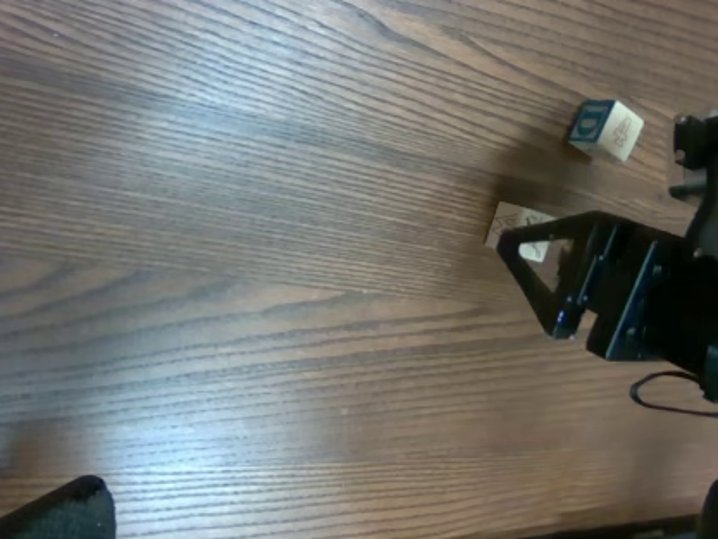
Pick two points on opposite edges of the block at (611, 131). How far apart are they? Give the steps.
Real size ≈ 4.0 cm
Edges: (577, 115), (633, 141)
Apparent size = √((633 - 577)² + (141 - 115)²) = 62 px
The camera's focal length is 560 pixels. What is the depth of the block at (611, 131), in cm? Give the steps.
Distance = focal length × real size / apparent size = 560 × 4.0 / 62 = 36.1 cm
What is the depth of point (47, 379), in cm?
29.2
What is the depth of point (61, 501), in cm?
7.8
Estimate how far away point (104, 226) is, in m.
0.28
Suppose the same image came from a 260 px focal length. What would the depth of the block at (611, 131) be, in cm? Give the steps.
Distance = focal length × real size / apparent size = 260 × 4.0 / 62 = 16.8 cm
